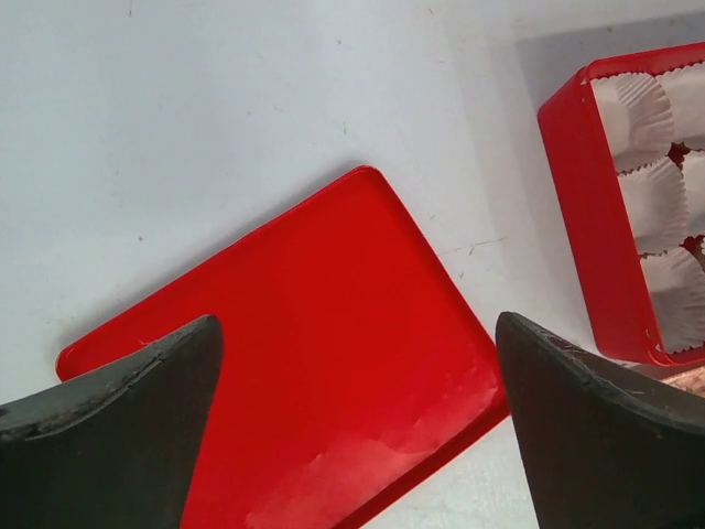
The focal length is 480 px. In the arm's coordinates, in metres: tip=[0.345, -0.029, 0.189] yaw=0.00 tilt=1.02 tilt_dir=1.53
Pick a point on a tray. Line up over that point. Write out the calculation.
Tray: pixel (358, 397)
Where the gripper would land: (339, 327)
Offset right in the image ≈ 0.013 m
Offset up in the image ≈ -0.048 m
Image right, in the arm's axes = (cos(yaw), sin(yaw)) = (cos(0.00), sin(0.00)) = (1.000, 0.000)
Image up, in the arm's axes = (-sin(yaw), cos(yaw)) = (0.000, 1.000)
Move = offset right × image right + offset up × image up = 0.013 × (1.000, 0.000) + (-0.048) × (0.000, 1.000) = (0.013, -0.048) m
New position = tip + move = (0.345, -0.029) + (0.013, -0.048) = (0.358, -0.077) m
Distance to move = √(0.013² + (-0.048)²) = 0.050 m
Lined up before moving (within 0.02 m)? 0.050 ≥ 0.02, so no
